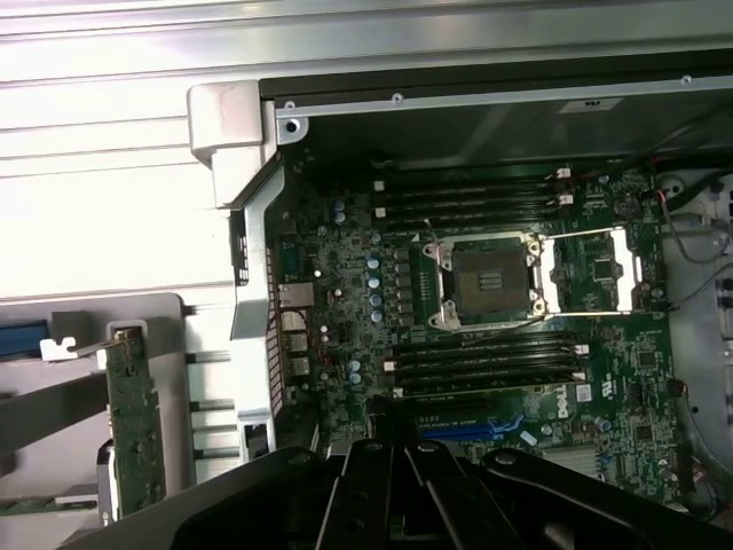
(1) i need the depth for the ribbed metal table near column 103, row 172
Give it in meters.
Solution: 0.373 meters
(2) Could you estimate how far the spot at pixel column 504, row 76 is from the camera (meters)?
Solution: 0.210 meters
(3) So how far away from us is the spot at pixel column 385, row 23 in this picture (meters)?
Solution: 0.374 meters
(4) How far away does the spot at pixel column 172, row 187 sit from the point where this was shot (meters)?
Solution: 0.372 meters
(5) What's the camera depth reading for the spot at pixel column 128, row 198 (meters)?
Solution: 0.372 meters
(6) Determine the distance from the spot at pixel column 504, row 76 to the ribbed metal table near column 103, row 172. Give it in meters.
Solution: 0.327 meters
